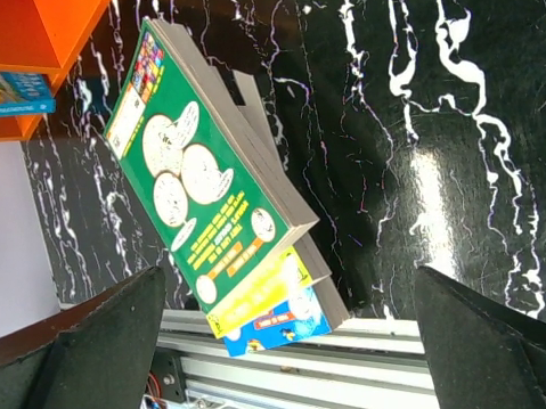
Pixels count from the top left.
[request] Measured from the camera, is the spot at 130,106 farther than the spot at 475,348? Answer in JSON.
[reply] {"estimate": true}
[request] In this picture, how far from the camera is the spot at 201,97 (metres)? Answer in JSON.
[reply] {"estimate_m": 0.318}
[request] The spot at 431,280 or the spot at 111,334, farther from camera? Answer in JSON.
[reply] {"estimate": "spot at 431,280"}
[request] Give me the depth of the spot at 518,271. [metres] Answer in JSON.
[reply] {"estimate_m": 0.285}
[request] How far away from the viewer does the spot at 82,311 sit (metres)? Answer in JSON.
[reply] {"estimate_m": 0.105}
